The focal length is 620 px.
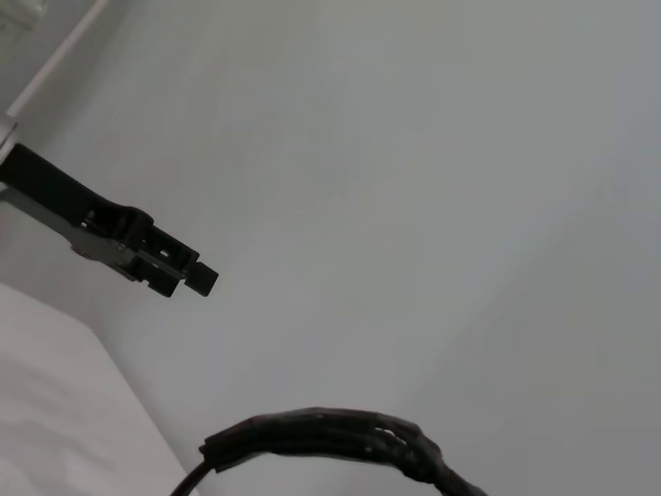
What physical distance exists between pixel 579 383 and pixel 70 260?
648 millimetres

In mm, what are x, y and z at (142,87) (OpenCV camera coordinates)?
(-280, -233, 904)

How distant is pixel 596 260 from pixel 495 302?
0.081m

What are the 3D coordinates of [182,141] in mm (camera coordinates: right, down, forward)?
(-199, -139, 808)

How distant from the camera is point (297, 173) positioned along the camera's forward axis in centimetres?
67.5

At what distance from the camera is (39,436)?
18.06 inches

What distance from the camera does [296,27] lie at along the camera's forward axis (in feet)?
2.519

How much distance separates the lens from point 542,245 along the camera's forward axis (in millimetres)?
500

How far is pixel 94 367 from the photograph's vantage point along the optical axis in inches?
25.68

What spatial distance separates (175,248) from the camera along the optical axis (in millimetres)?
336

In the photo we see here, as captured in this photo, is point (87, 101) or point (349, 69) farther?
point (87, 101)

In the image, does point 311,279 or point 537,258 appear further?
point 311,279

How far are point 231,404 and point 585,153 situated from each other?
39.0cm

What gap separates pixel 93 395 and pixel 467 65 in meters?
0.473

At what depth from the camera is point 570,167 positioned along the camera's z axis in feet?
1.681

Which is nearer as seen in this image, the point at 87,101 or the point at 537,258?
the point at 537,258

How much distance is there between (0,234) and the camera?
955mm
